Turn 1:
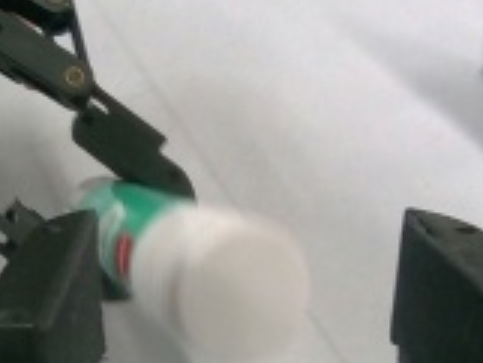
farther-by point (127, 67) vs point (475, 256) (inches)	9
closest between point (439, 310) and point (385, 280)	point (439, 310)
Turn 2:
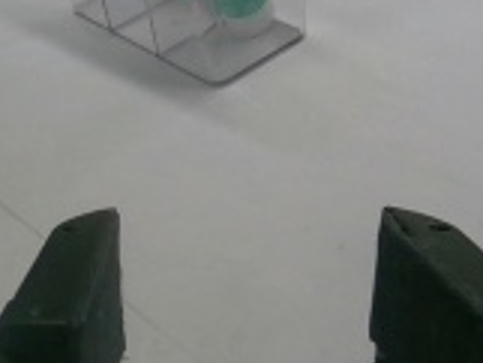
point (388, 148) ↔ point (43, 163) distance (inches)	5
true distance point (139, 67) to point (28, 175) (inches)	3
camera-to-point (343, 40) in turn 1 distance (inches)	12
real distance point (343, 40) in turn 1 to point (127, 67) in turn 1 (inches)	4
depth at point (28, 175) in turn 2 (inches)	10
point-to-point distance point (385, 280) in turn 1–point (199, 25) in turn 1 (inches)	7
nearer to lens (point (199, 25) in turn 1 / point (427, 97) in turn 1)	point (427, 97) in turn 1
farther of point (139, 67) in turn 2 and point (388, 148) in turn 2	point (139, 67) in turn 2
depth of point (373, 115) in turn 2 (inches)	11
